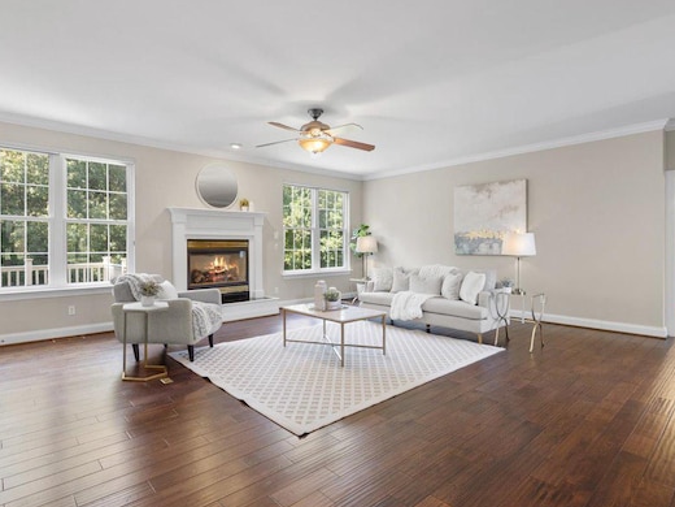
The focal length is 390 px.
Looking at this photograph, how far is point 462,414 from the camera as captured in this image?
9.10 ft

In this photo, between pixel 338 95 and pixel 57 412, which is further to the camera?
pixel 338 95

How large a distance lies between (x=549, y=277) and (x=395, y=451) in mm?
4720

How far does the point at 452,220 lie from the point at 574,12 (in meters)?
4.51

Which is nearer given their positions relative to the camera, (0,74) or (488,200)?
(0,74)

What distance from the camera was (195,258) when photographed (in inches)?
233

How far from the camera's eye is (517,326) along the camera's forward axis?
571cm

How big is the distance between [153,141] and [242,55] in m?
3.01

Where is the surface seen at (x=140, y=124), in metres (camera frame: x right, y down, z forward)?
(-2.47, -1.62, 4.68)

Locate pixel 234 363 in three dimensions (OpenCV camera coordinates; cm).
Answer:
(-102, 107, 373)

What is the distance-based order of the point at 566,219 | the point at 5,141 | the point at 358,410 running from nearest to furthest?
the point at 358,410 < the point at 5,141 < the point at 566,219

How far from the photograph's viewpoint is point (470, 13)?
2611mm

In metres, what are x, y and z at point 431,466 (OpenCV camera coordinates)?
(0.50, 1.13, 2.11)

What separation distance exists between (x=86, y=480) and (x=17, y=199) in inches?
161

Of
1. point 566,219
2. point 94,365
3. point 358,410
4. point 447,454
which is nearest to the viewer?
point 447,454

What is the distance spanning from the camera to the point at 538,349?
4512 mm

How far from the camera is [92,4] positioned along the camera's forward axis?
2.36 m

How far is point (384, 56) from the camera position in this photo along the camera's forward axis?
3148 mm

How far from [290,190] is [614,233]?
5.06 meters

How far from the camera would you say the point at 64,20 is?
2.50 m

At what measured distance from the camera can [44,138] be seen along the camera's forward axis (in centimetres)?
454

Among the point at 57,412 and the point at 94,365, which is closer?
the point at 57,412

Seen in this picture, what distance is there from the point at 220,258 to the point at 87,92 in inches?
121
